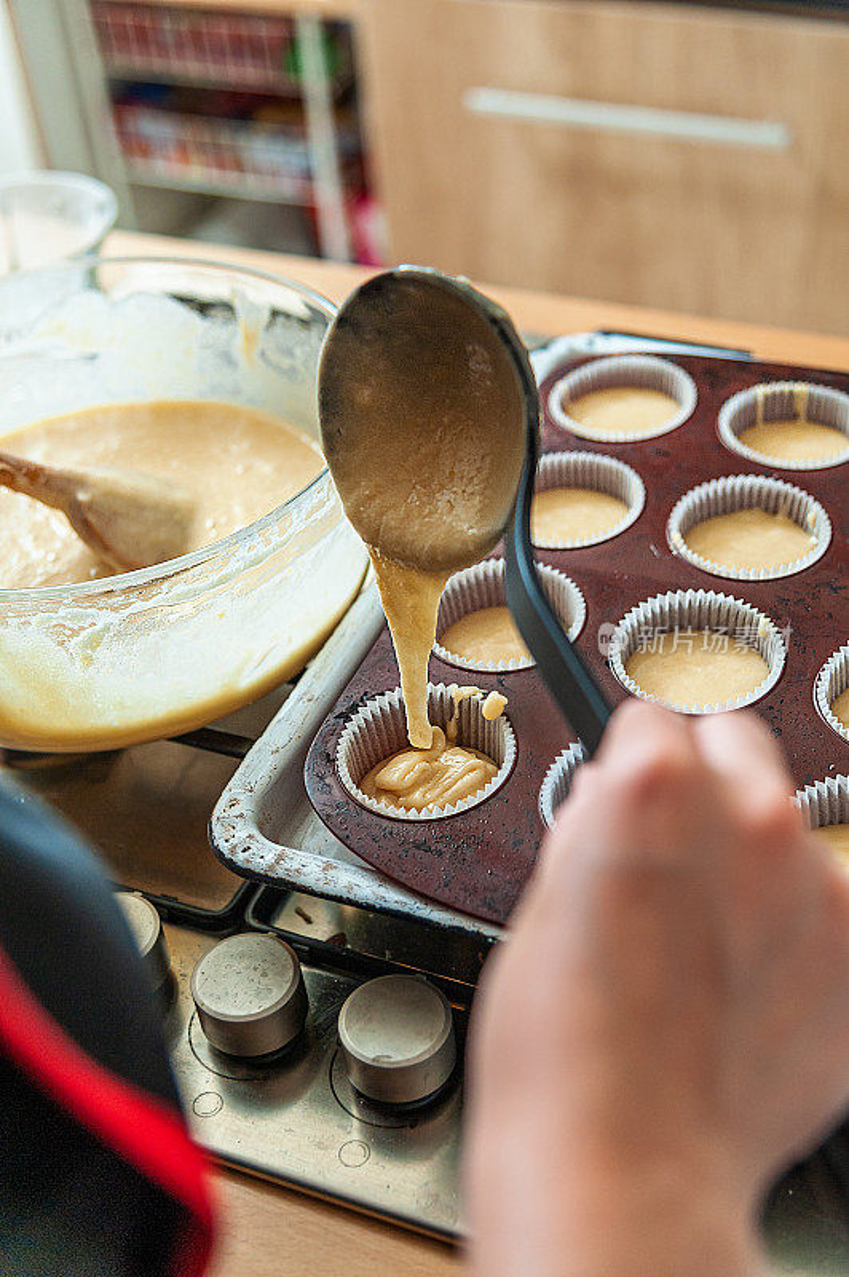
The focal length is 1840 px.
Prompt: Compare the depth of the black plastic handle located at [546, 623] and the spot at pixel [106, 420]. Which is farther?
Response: The spot at pixel [106, 420] is further away.

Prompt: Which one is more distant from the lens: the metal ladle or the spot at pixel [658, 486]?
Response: That would be the spot at pixel [658, 486].

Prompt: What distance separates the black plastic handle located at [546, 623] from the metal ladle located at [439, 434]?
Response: Looks like 12.5 cm.

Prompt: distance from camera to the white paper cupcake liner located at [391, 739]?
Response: 70.7 cm or so.

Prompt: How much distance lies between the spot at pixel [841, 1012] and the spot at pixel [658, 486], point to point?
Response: About 37.3 cm, straight-line.

